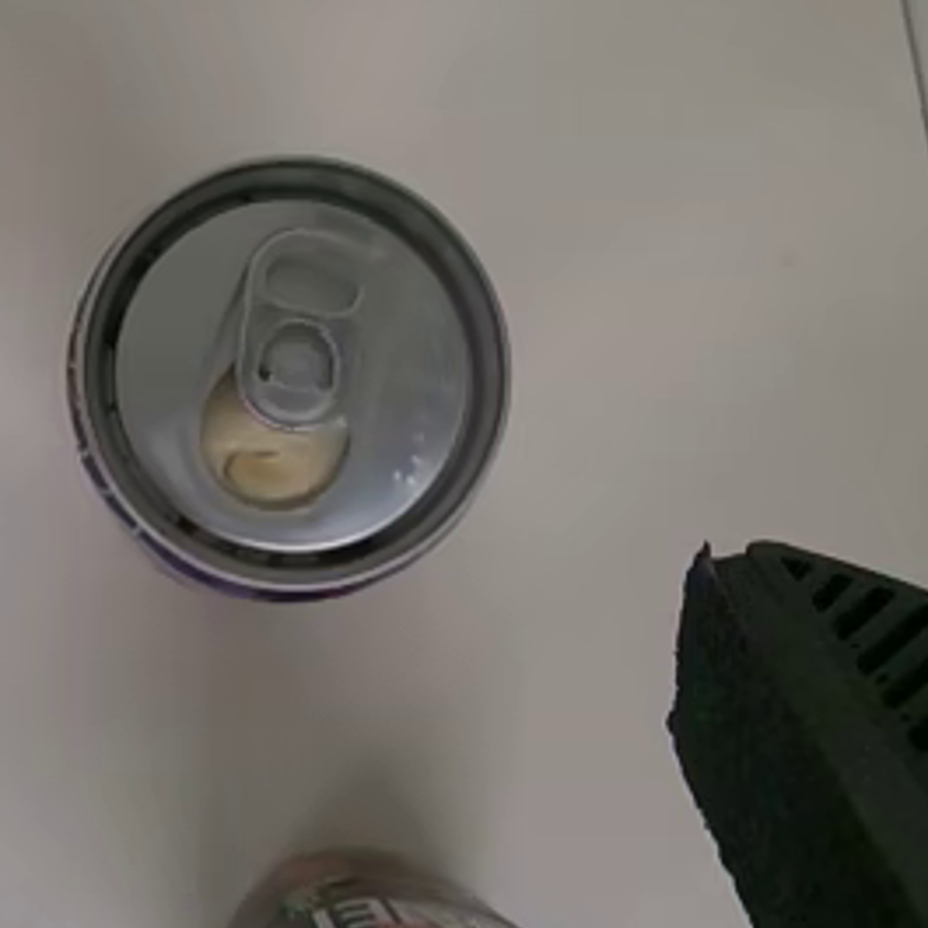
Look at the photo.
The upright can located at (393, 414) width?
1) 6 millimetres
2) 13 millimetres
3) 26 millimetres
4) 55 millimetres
4
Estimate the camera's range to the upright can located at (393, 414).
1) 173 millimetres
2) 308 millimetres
1
